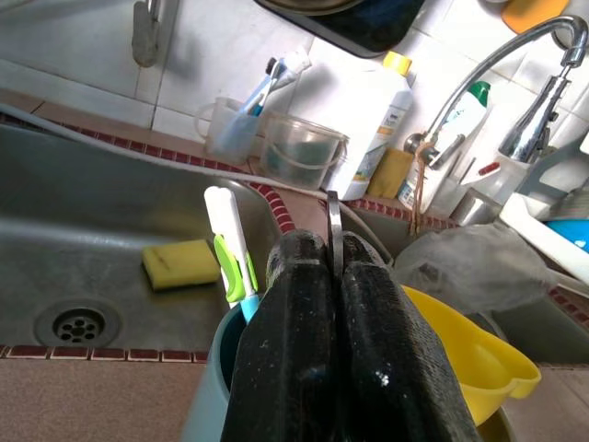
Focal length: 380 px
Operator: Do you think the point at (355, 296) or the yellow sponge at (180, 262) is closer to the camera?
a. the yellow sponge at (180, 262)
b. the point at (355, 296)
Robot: b
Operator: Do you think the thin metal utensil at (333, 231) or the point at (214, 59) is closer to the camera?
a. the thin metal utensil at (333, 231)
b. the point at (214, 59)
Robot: a
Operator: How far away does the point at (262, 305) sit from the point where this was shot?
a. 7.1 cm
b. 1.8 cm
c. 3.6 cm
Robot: a
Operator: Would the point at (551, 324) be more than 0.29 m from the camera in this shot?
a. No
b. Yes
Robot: b
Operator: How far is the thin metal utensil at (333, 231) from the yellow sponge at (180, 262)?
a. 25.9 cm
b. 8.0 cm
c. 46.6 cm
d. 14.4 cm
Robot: c
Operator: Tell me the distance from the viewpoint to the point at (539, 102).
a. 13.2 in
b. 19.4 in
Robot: b
